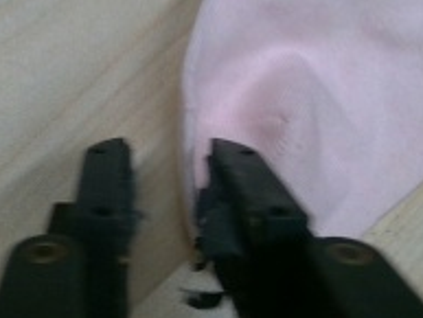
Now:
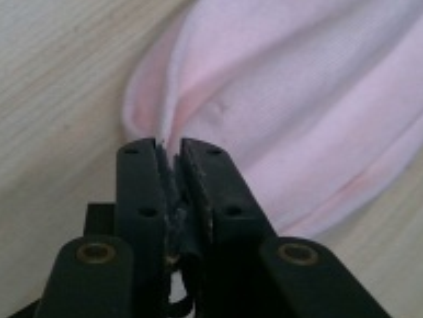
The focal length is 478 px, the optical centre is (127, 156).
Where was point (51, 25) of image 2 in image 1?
hidden
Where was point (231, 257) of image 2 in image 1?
on the gripper
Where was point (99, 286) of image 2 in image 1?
on the gripper
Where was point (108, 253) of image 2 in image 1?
on the gripper
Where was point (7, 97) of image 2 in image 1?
out of view
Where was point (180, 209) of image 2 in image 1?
on the gripper
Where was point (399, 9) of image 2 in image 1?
out of view
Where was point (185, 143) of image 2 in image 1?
on the gripper
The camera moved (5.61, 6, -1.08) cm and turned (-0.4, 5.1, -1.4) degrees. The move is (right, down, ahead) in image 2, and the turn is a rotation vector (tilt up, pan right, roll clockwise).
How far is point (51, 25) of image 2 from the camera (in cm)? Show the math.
In image 1: hidden, so can't triangulate
Depth ≈ 13.4 cm
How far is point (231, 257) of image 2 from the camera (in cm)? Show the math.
In image 1: it moves with the camera, so can't triangulate
Depth ≈ 7.6 cm
